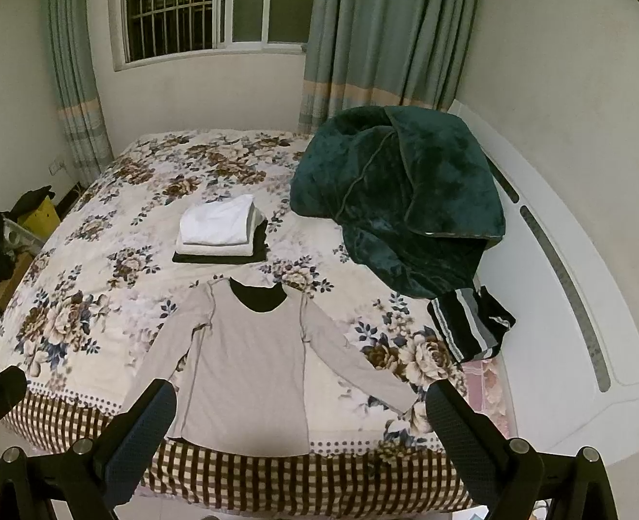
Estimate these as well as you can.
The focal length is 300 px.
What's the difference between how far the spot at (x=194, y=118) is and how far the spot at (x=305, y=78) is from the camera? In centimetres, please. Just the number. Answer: 16.0
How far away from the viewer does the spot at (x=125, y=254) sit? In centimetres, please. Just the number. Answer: 54.9
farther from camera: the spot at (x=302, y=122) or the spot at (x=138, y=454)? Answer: spot at (x=302, y=122)
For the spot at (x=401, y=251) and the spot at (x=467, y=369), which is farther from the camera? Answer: spot at (x=401, y=251)
